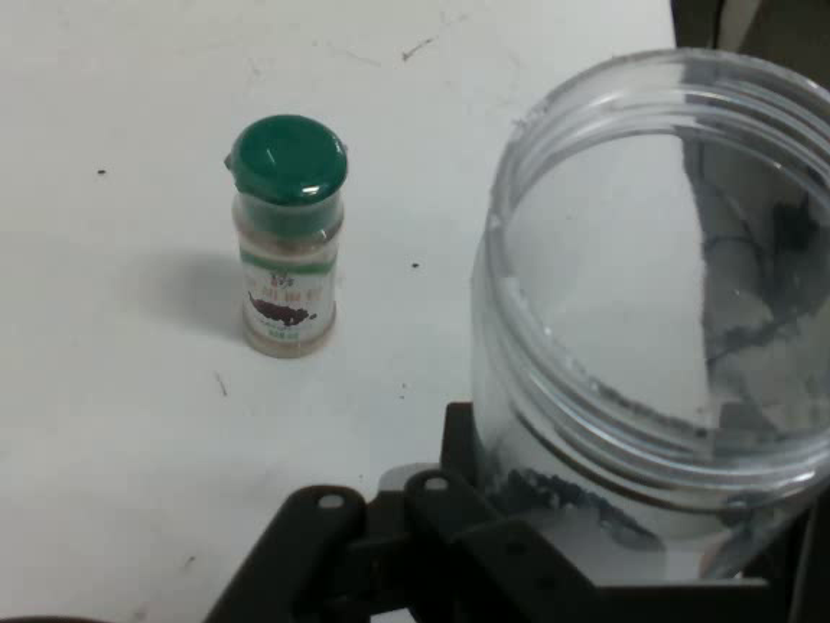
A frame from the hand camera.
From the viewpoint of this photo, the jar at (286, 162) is 28 centimetres away.
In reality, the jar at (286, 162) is 3 centimetres wide.
